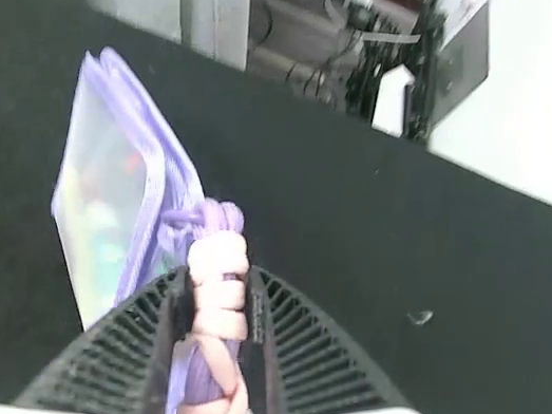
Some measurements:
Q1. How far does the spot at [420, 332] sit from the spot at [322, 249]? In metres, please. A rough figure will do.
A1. 0.10

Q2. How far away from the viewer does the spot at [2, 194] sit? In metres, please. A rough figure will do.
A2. 0.35

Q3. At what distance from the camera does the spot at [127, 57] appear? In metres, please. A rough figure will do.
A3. 0.43

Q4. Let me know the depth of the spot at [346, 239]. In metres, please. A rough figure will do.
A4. 0.42

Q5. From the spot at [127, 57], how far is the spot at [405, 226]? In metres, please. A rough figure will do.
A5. 0.30

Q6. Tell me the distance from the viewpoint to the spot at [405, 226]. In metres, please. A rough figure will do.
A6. 0.44

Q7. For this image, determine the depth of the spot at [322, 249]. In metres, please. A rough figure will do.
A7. 0.41

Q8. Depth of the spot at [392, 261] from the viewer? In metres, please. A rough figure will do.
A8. 0.42

